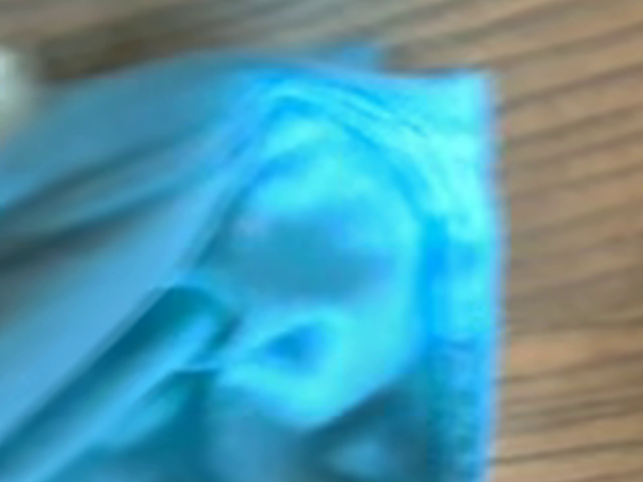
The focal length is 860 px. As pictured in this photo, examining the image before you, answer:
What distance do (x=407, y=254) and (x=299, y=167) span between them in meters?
0.031

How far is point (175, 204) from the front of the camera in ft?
0.569

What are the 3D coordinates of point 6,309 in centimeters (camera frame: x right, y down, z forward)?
(-6.3, 1.4, 17.4)

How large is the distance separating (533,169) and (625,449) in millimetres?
82

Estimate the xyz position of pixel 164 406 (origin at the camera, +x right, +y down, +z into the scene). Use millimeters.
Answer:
(-33, 35, 184)

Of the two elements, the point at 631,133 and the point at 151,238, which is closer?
the point at 151,238

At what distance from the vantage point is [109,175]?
175 millimetres

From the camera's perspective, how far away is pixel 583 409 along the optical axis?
0.225 m

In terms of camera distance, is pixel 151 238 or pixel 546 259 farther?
pixel 546 259

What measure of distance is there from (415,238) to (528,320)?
0.159ft

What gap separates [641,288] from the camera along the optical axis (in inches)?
8.68

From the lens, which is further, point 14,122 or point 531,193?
point 531,193

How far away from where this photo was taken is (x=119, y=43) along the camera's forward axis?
7.41 inches

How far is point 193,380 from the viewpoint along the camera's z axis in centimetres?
18.3

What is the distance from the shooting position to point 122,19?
18.7cm

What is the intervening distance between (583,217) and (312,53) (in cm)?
8.0

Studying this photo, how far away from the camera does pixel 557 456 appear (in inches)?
8.94

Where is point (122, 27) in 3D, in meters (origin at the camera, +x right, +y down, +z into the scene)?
(-0.043, -0.047, 0.188)

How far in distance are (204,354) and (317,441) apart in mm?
33

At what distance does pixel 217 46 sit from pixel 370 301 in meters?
0.066

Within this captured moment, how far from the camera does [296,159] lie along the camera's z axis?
6.99 inches
